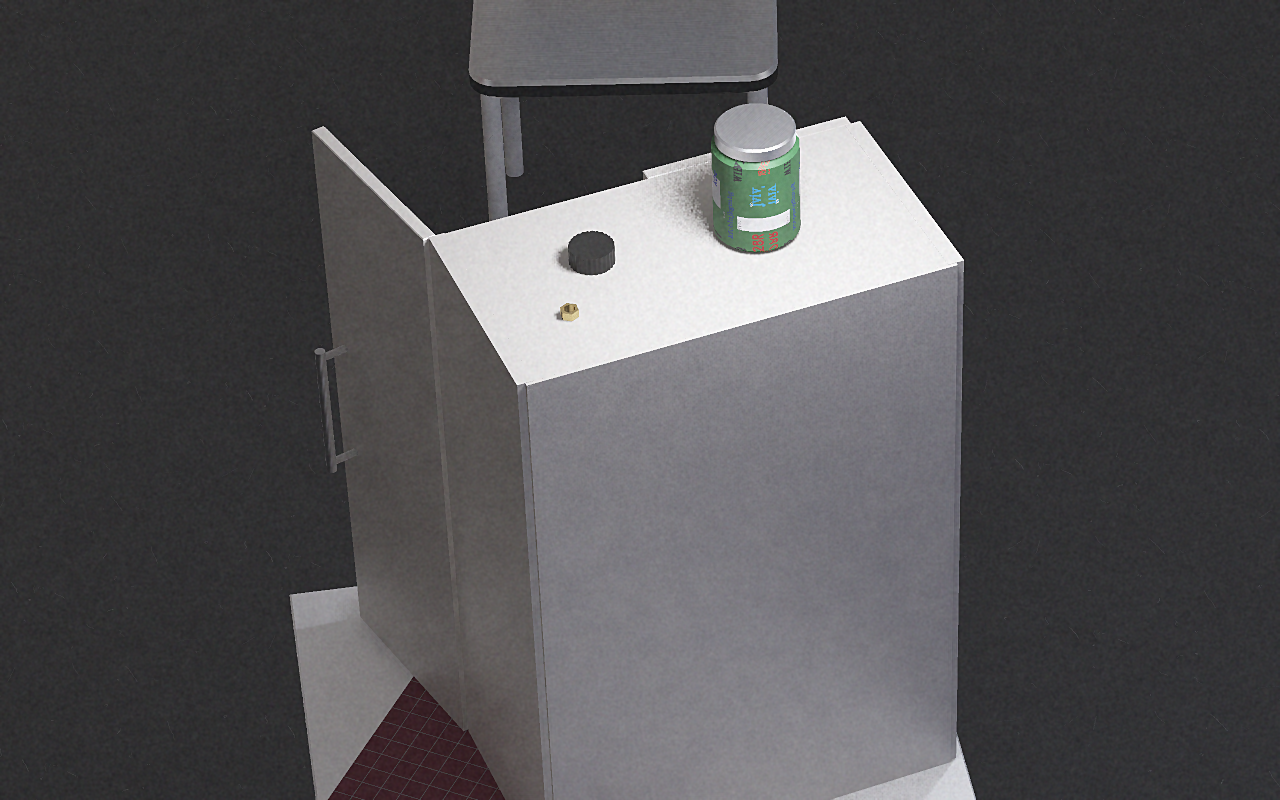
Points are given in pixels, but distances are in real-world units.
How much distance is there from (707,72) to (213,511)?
937 millimetres

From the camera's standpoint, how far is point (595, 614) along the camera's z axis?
4.381m

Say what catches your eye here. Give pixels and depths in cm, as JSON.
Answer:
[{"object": "jar", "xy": [756, 178], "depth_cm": 424.4}, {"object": "cap", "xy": [591, 253], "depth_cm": 428.4}]

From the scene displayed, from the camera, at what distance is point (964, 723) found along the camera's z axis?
6020 mm

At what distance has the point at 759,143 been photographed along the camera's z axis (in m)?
4.236

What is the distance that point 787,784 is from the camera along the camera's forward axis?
463.3cm

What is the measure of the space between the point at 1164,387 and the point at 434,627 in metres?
2.078

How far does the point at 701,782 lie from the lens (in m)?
4.582

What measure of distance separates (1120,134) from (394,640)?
97.75 inches

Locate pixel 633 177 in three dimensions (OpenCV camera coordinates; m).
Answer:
(-0.010, -0.344, 6.966)

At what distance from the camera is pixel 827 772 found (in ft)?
15.241

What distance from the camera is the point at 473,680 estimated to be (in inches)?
184.25

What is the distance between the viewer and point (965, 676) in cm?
608.9

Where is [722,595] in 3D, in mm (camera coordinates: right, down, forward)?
(81, 192, 4431)

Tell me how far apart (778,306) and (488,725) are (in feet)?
2.186

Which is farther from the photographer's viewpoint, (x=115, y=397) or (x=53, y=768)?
(x=115, y=397)

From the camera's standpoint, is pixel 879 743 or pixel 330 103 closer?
pixel 879 743

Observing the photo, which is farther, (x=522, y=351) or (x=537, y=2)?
(x=537, y=2)
